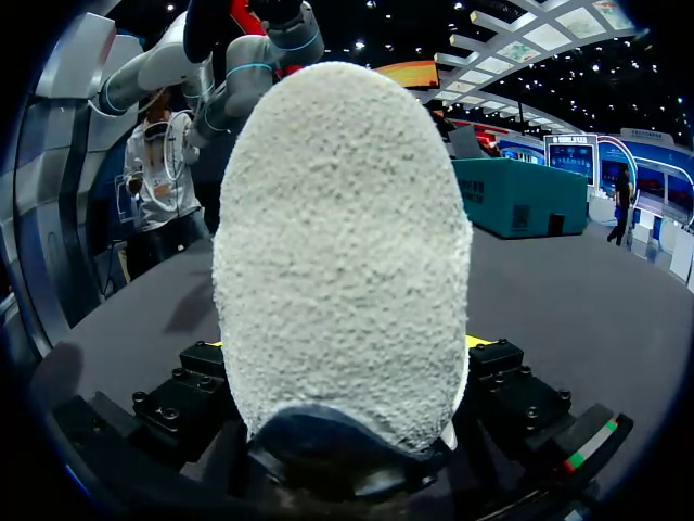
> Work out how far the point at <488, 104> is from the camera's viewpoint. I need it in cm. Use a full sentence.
The camera depth at the point at <488, 104> is 510.7 centimetres.
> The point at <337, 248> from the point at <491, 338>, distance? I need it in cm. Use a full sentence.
The segment joining the point at <337, 248> and the point at <491, 338> has a length of 14.8 centimetres.
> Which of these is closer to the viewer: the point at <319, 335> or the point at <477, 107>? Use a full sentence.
Comparing how far the point at <319, 335> and the point at <477, 107> are from the camera, the nearer is the point at <319, 335>.
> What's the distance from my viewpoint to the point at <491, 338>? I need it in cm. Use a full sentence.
Relative to the camera, the point at <491, 338> sits at a depth of 13.3 centimetres.
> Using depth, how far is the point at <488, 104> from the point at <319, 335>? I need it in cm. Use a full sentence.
From the point at <488, 104> to the point at <319, 335> it is 793.7 centimetres.
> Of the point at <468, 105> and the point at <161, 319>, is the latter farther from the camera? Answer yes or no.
No.
